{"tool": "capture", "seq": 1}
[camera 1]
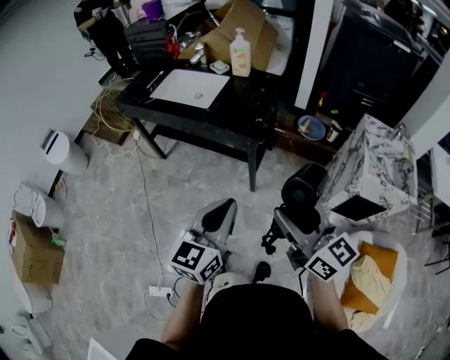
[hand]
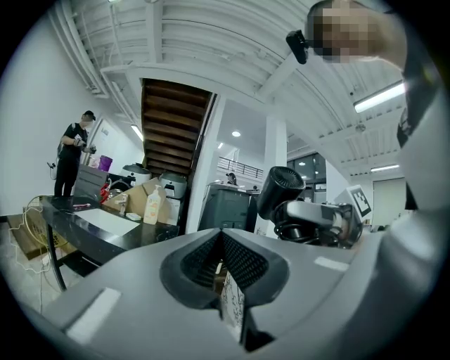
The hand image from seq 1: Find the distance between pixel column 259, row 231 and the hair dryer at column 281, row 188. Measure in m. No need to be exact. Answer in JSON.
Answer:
{"estimate_m": 1.1}
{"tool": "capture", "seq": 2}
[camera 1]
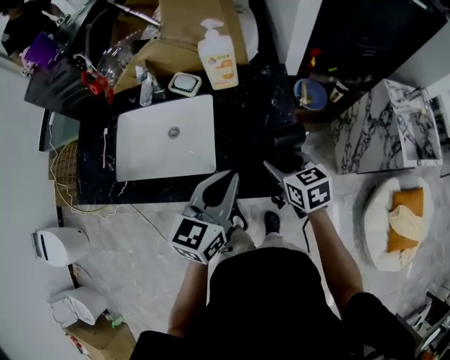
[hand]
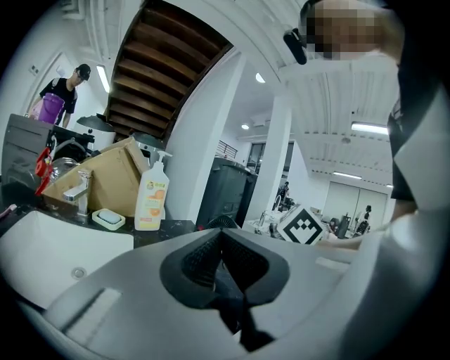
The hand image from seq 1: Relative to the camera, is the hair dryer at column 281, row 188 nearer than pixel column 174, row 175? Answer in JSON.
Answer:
{"estimate": true}
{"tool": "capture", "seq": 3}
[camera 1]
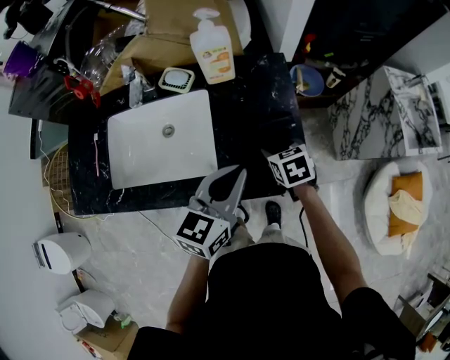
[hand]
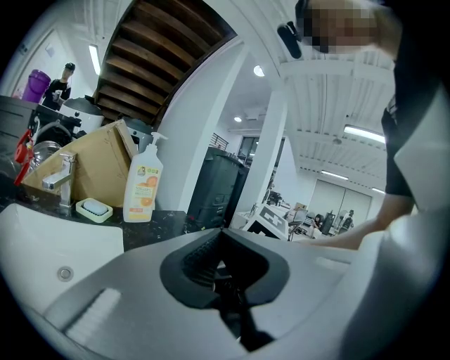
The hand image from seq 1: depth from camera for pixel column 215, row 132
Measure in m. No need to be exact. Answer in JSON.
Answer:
{"estimate_m": 1.3}
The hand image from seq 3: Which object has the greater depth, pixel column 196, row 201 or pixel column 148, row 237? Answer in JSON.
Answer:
{"estimate": "pixel column 196, row 201"}
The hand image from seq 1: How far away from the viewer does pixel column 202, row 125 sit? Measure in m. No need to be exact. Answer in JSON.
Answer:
{"estimate_m": 2.0}
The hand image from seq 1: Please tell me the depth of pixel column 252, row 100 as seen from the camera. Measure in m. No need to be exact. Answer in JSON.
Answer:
{"estimate_m": 1.4}
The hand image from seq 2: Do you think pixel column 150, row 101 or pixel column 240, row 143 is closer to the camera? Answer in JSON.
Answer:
{"estimate": "pixel column 150, row 101"}
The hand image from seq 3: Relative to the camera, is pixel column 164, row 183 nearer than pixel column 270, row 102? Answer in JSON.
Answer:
{"estimate": true}
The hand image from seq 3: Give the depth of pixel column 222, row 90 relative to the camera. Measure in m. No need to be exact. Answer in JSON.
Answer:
{"estimate_m": 0.7}
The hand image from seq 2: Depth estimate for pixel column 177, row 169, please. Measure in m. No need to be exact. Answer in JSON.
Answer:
{"estimate_m": 1.2}
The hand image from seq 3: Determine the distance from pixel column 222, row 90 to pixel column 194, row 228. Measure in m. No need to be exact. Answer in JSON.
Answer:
{"estimate_m": 1.0}
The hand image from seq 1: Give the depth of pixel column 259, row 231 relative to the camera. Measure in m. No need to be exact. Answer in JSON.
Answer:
{"estimate_m": 1.0}
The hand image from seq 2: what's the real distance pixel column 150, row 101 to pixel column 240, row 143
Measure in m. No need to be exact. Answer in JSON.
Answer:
{"estimate_m": 3.7}
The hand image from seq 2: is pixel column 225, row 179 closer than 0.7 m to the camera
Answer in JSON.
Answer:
{"estimate": false}
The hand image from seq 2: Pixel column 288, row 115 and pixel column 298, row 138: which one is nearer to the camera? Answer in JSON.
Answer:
{"estimate": "pixel column 288, row 115"}
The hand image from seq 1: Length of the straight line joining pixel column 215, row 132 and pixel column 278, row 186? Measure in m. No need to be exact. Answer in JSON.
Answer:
{"estimate_m": 1.3}
